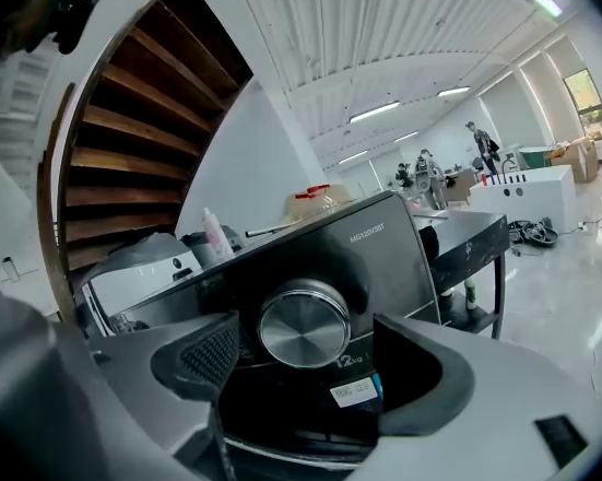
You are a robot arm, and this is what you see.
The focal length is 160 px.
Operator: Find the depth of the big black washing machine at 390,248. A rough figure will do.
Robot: 4 in.
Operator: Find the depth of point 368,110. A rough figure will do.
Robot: 104 in.
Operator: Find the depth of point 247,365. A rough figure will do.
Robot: 5 in.
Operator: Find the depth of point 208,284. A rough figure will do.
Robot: 5 in.
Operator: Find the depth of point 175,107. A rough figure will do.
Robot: 37 in.
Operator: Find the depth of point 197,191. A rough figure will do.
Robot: 63 in.
